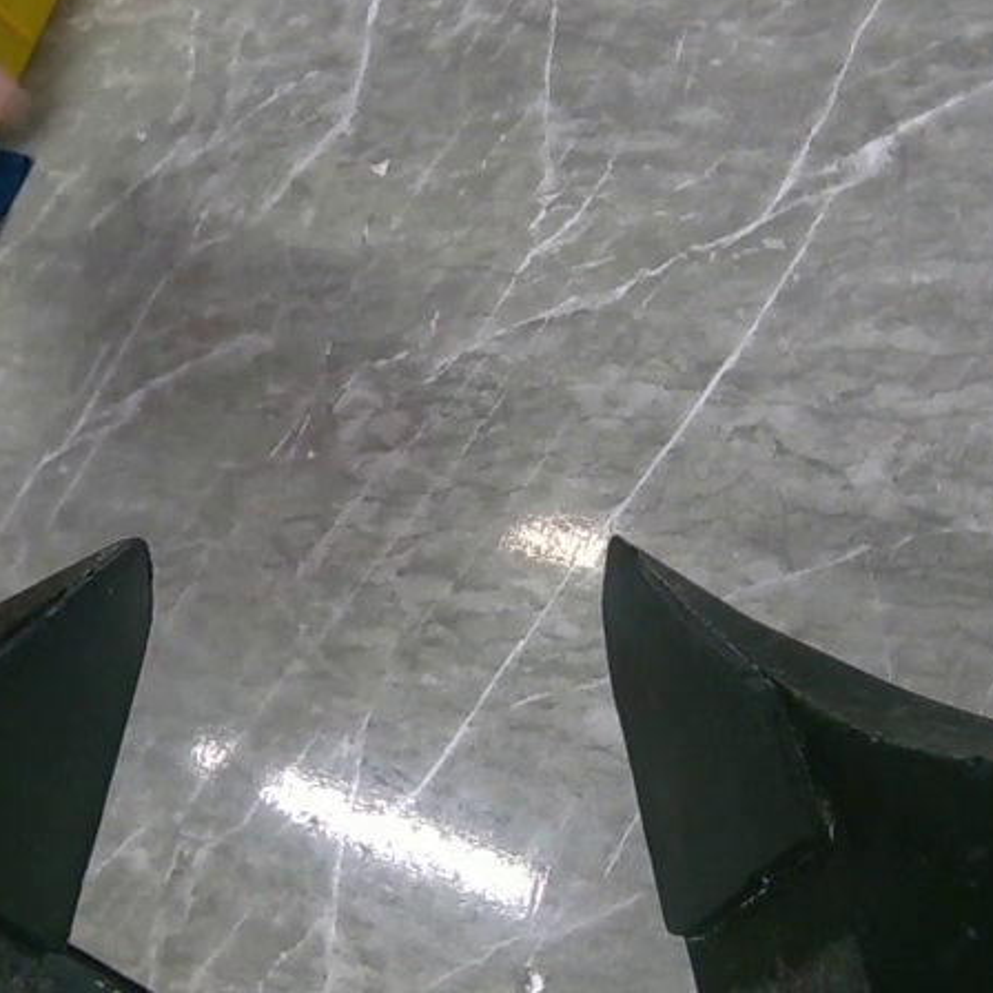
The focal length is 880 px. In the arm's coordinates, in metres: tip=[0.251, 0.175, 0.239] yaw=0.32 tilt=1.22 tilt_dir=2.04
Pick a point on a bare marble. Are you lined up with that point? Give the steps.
Bare marble: pixel (433, 260)
Going straight down, the gripper lands at: (622, 666)
Gap right in the image ≈ -0.076 m
Gap up in the image ≈ 0.199 m
Image right, in the arm's axes = (cos(yaw), sin(yaw)) = (cos(0.32), sin(0.32)) = (0.949, 0.315)
Image up, in the arm's axes = (-sin(yaw), cos(yaw)) = (-0.315, 0.949)
Move = gap right * image right + gap up * image up = -0.076 * (0.949, 0.315) + 0.199 * (-0.315, 0.949) = (-0.135, 0.165) m
Target = tip + move = (0.251, 0.175) + (-0.135, 0.165) = (0.116, 0.340) m
Distance to move = sqrt((-0.135)^2 + 0.165^2) = 0.213 m
Lined up (within 0.02 m)? 0.213 >= 0.02, so no
